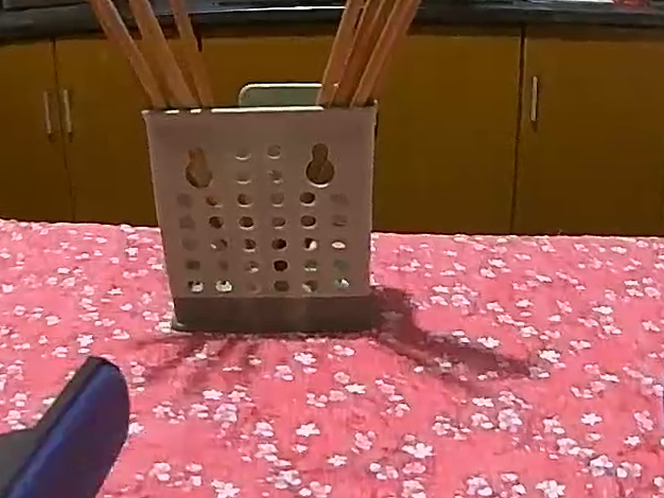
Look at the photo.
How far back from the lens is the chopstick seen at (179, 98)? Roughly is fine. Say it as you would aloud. Three hundred forty-one millimetres
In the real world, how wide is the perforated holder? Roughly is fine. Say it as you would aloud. One hundred twenty-seven millimetres
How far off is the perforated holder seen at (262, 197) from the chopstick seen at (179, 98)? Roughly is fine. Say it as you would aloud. Seventy-four millimetres
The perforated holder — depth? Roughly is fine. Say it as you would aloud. Three hundred sixty-nine millimetres
